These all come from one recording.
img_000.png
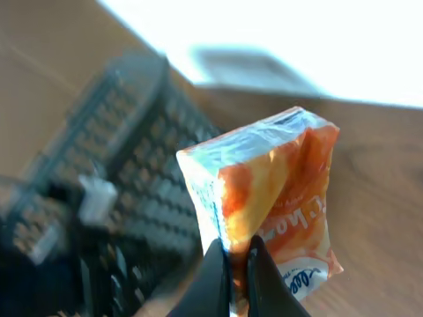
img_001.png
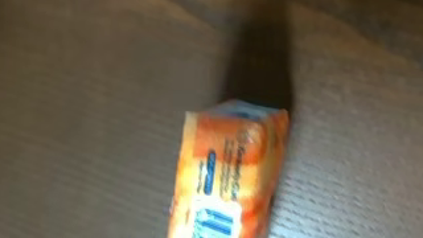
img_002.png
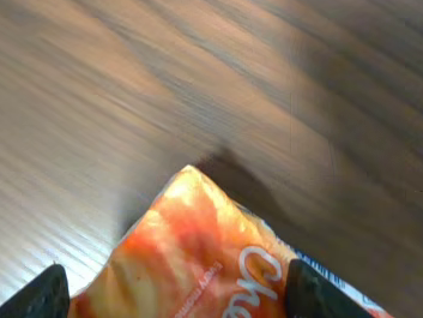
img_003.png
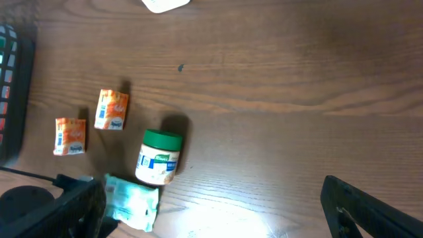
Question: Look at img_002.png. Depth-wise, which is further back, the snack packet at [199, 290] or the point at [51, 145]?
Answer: The point at [51, 145]

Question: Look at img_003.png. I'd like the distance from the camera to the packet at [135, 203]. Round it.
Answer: Approx. 0.40 metres

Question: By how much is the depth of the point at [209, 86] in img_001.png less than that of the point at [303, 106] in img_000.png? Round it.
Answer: 0.38 metres

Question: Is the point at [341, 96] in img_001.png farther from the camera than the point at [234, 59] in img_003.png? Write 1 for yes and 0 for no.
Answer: 0

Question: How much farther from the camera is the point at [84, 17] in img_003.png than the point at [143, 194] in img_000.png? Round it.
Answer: 0.07 metres

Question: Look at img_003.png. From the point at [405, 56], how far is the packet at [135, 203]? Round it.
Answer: Approx. 0.50 metres

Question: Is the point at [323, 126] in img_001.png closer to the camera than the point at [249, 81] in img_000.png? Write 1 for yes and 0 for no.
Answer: 1

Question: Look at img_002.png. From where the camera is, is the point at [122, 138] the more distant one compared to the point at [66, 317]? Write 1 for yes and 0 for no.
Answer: 1

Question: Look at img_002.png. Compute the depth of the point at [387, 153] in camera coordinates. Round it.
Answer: Approx. 0.13 metres

